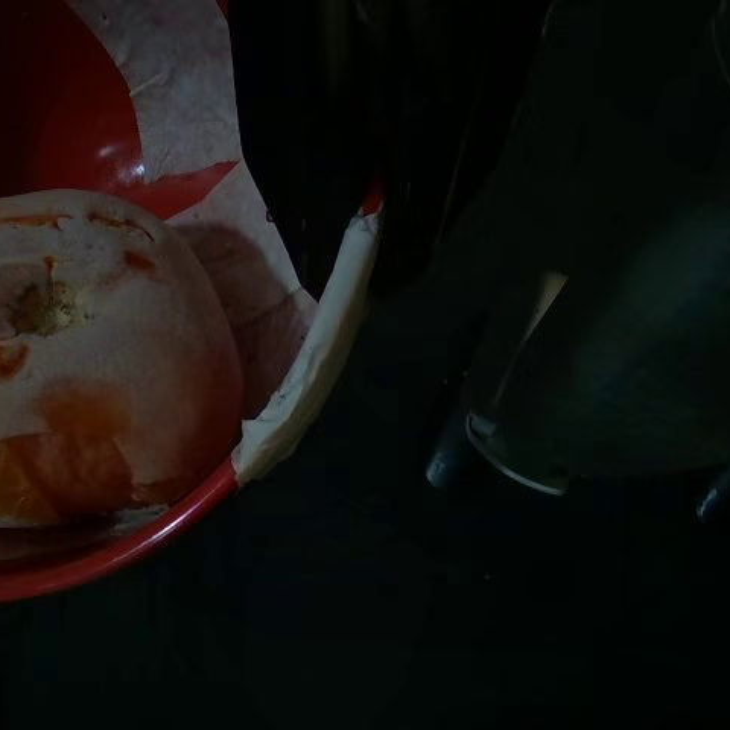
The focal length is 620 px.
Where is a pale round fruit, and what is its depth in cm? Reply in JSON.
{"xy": [55, 379], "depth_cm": 10.4}
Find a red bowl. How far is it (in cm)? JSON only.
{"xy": [52, 125], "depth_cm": 15.9}
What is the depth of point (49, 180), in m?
0.160
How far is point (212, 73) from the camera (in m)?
0.144
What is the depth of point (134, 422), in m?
0.105
